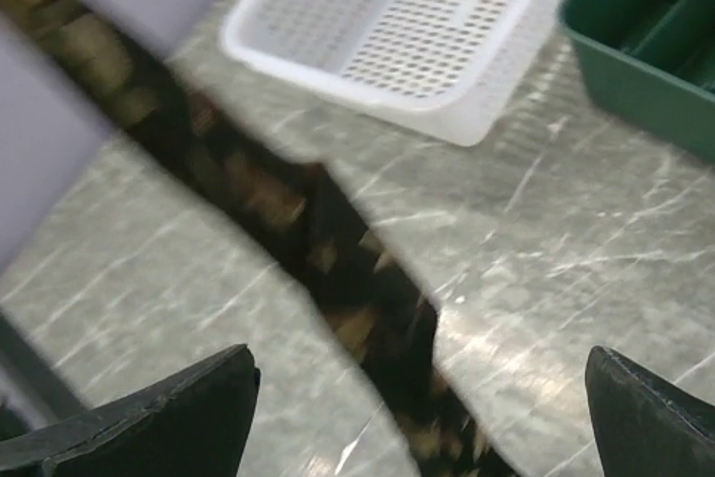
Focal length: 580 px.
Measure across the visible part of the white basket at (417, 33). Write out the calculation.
Physical span: about 26.9 cm
Edges: (222, 42), (542, 42)
Span in the image = 542 - 222 = 320 px
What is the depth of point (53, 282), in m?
0.620
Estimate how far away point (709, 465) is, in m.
0.081
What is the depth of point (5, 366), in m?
0.597
